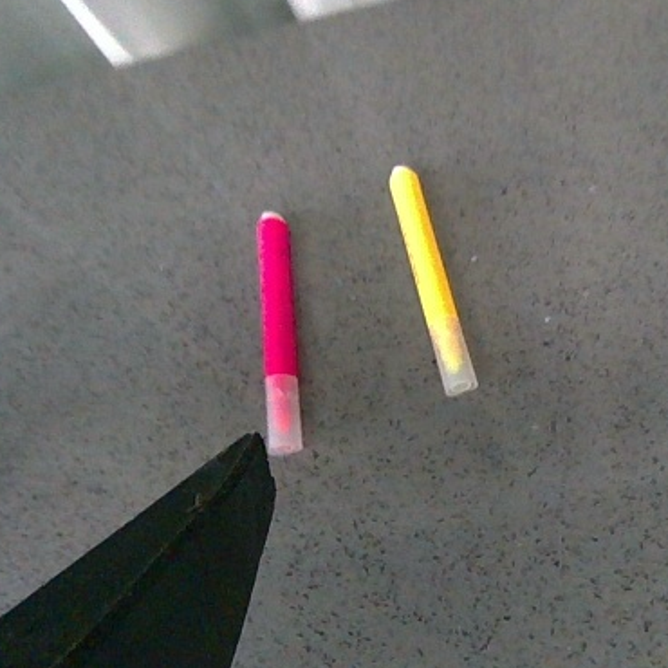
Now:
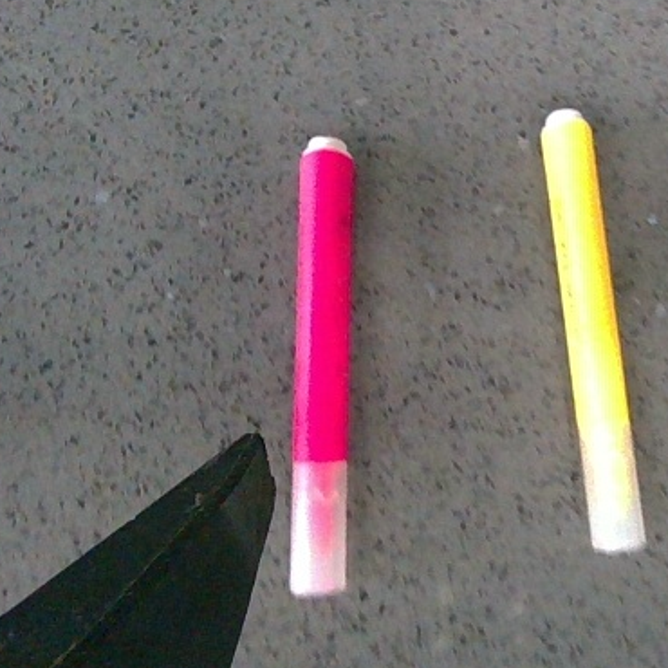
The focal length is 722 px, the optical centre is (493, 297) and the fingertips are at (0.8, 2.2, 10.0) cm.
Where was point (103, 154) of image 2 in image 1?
[153, 256]
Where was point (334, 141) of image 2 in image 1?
[274, 214]
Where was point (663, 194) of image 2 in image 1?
[468, 201]
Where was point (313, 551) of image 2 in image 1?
[278, 424]
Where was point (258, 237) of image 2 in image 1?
[240, 277]
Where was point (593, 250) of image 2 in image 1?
[422, 232]
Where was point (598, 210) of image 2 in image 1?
[424, 212]
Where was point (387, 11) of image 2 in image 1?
[300, 148]
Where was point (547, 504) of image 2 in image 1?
[420, 380]
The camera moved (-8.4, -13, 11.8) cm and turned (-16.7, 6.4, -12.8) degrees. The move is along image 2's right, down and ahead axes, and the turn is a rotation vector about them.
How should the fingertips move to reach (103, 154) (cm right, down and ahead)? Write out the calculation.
In image 1: (153, 256)
Lens distortion: small
Corrected for the turn = (153, 256) rotated by (16.7, -6.4, 12.8) degrees = (61, -72)
Parallax in y = -72 − 154 = -226 px
Pixels from centre = -72 − 297 = -369 px
Depth = (focal length × move down − pixels from centre × move ahead) / parallax = (722 × (-13) − (-369) × 11.8) / (-226) = (-9386 − (-4354.2)) / (-226) = -5031.8 / (-226) = 22.3 cm
Right of the camera ≈ -12.2 cm
Down from the camera ≈ -4.5 cm
From the fingertips = (right, down, depth) − fingertips = (-12.2, -4.5, 22.3) − (0.8, 2.2, 10.0) = (-13.0, -6.7, 12.3) cm
Would closing now pinch that exact spot? no
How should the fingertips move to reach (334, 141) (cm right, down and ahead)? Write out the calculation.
In image 1: (274, 214)
Lens distortion: small
Corrected for the turn = (274, 214) rotated by (16.7, -6.4, 12.8) degrees = (210, -86)
Parallax in y = -86 − 141 = -227 px
Pixels from centre = -86 − 297 = -383 px
Depth = (focal length × move down − pixels from centre × move ahead) / parallax = (722 × (-13) − (-383) × 11.8) / (-227) = (-9386 − (-4519.4)) / (-227) = -4866.6 / (-227) = 21.4 cm
Right of the camera = (x − centre x) × depth / focal length = (334 − 493) × 21.4 / 722 = -4.7 cm
Down from the camera = (y − centre y) × depth / focal length = (141 − 297) × 21.4 / 722 = -4.6 cm
From the fingertips = (right, down, depth) − fingertips = (-4.7, -4.6, 21.4) − (0.8, 2.2, 10.0) = (-5.5, -6.8, 11.4) cm
Would closing now pinch that exact spot? no
